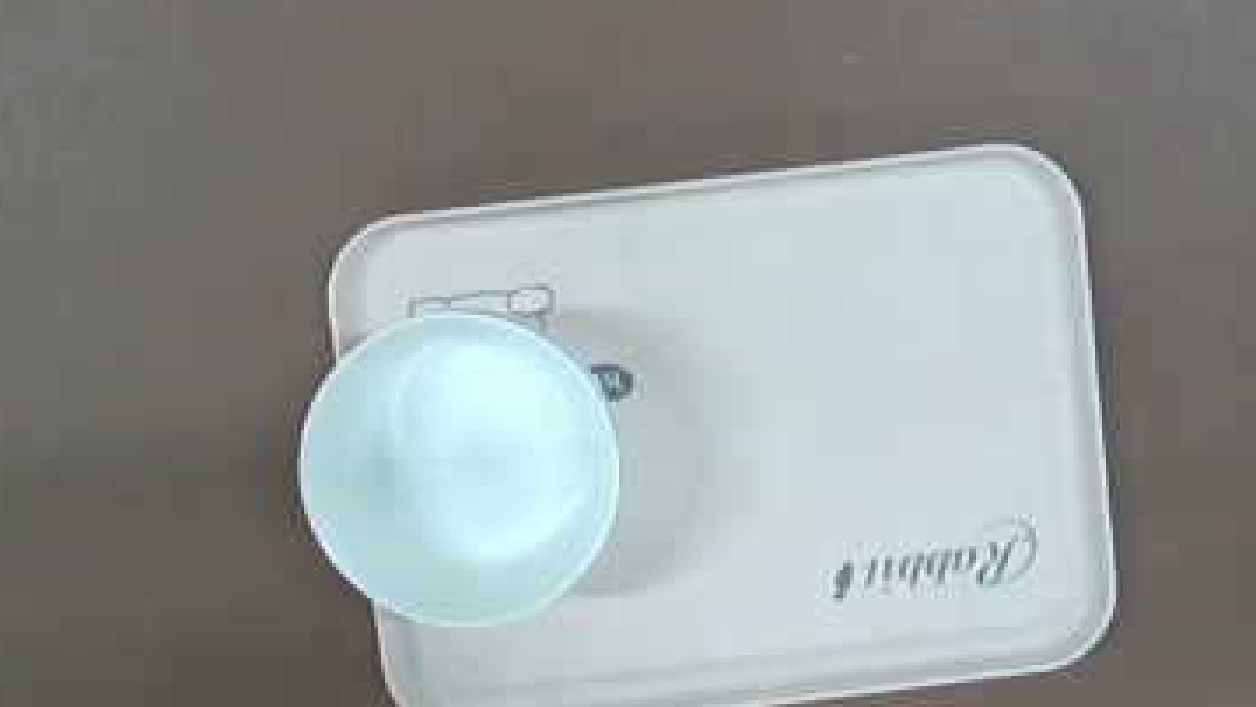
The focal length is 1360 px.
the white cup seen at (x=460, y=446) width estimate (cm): 11.8
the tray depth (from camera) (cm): 55.5
